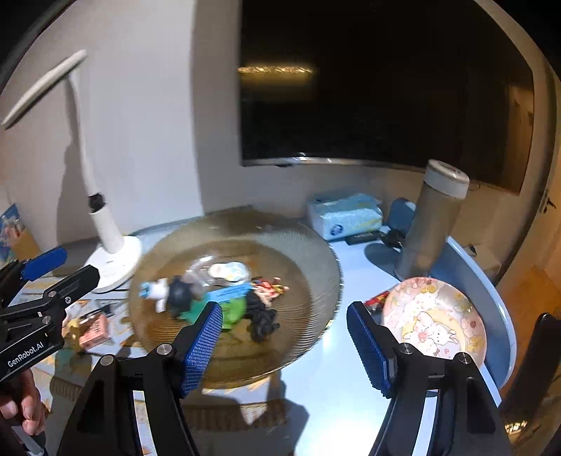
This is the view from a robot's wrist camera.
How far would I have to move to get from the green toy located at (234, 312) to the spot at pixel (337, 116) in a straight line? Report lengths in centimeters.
Roughly 29.5 cm.
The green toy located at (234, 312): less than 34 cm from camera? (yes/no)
Yes.
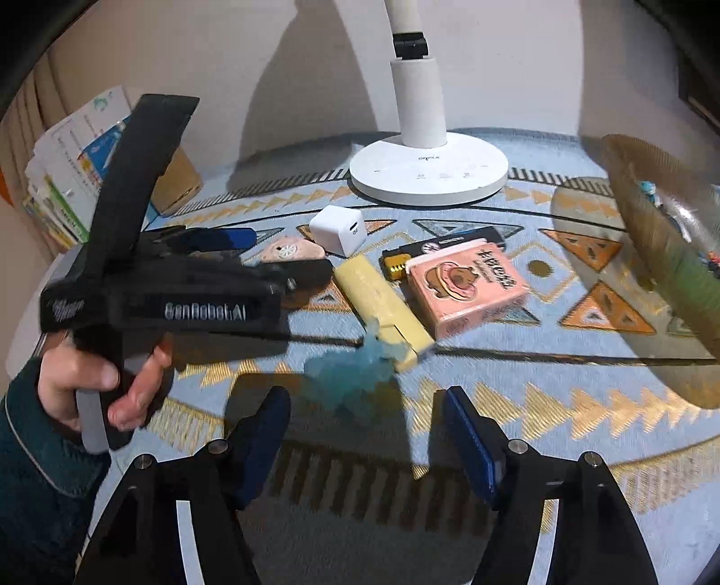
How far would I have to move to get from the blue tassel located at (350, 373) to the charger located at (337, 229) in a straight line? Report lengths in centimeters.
Roughly 9.7 cm.
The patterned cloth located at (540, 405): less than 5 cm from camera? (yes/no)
No.
